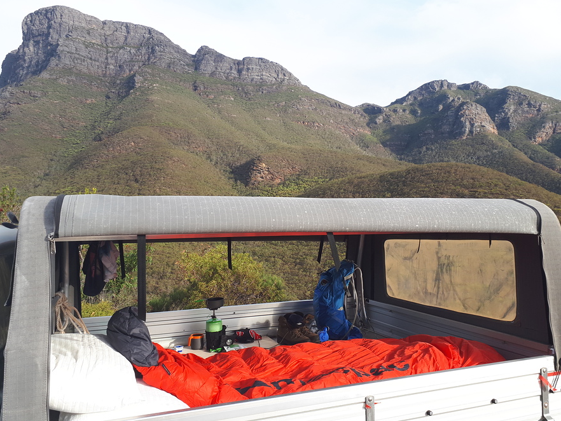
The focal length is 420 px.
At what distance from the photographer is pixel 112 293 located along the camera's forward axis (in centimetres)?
1002

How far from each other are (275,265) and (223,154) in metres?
21.8

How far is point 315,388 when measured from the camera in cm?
221

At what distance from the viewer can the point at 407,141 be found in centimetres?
5163

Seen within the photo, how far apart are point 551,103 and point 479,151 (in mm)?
17812

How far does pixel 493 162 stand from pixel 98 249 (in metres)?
38.8

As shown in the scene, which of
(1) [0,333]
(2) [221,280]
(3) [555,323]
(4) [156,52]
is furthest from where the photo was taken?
(4) [156,52]

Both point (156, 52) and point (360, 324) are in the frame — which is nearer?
point (360, 324)

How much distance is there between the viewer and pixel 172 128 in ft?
119

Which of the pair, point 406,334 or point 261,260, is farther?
point 261,260

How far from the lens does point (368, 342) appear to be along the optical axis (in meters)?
3.25

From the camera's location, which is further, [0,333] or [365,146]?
[365,146]

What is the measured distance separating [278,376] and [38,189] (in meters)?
27.6

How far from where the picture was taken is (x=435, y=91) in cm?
6837

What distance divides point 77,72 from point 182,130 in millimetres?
22527

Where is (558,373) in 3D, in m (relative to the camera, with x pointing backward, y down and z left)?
(-2.36, 0.91, -1.56)

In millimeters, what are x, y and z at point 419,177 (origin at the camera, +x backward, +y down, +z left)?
(-24507, -1947, -8099)

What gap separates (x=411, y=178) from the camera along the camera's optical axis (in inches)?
972

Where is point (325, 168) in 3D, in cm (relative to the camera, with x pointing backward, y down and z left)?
(-3329, -336, -361)

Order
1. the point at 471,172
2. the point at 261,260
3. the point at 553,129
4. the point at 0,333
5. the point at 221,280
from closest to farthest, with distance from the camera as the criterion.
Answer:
the point at 0,333 < the point at 221,280 < the point at 261,260 < the point at 471,172 < the point at 553,129

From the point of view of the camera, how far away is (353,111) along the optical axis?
61.0m

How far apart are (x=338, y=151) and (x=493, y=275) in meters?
39.7

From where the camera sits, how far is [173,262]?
14409mm
